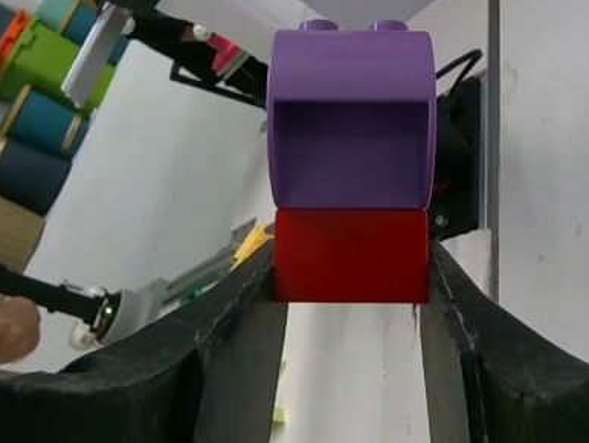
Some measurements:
Q1. Checking: how far is the spot at (151, 194) from the spot at (72, 86)? Use centimetres. Format: JSON
A1. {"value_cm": 155.3}

Q2. Checking: how far is the spot at (330, 388) from the spot at (504, 8)? Use centimetres. Format: JSON
A2. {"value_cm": 48.7}

Q3. Checking: how far is the spot at (586, 211) from the spot at (217, 106)? Use centimetres. Format: JSON
A3. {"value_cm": 234.9}

Q4. is the camera less than 40 cm away from the spot at (504, 8)
Format: JSON
A4. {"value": false}

Q5. Depth-wise, which is further back, the spot at (330, 388) or the spot at (147, 136)? Format: JSON
A5. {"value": "spot at (147, 136)"}

Q6. how far past the spot at (586, 211) is the spot at (72, 86), depth-wise
Use centimetres. Format: JSON
A6. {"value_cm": 48.6}

Q7. please estimate depth for the spot at (151, 194)
Use centimetres. Format: JSON
A7. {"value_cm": 248.3}

